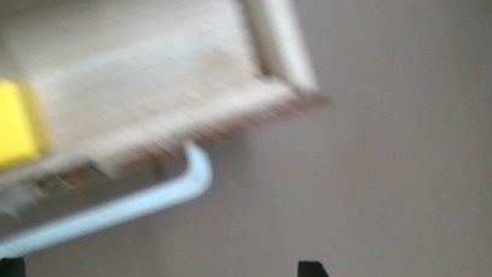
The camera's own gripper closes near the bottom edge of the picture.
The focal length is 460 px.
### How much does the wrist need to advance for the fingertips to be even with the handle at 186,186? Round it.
Approx. 16 centimeters

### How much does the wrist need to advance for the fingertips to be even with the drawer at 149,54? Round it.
Approx. 19 centimeters

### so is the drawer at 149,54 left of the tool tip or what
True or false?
True

